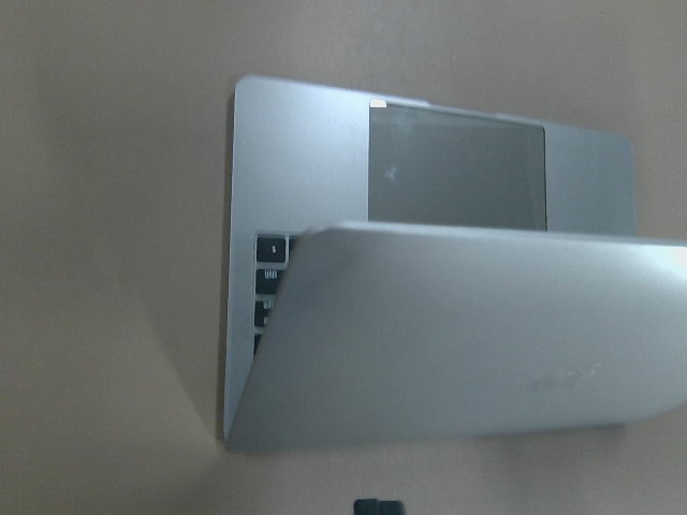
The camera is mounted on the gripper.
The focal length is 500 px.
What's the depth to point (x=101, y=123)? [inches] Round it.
approx. 11 in

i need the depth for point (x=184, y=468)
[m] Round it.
approx. 0.28 m

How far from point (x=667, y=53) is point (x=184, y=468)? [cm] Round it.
approx. 49 cm

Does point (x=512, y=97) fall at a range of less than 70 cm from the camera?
yes

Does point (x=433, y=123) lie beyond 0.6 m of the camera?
no

